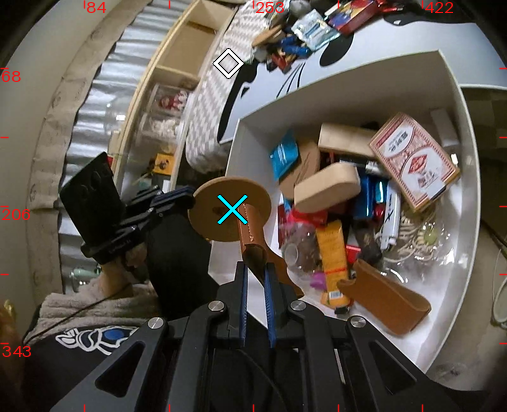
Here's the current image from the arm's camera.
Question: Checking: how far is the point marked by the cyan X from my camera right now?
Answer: 22.2cm

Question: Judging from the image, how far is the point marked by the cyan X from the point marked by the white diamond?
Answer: 68.9cm

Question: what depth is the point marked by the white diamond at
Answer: 57.8cm

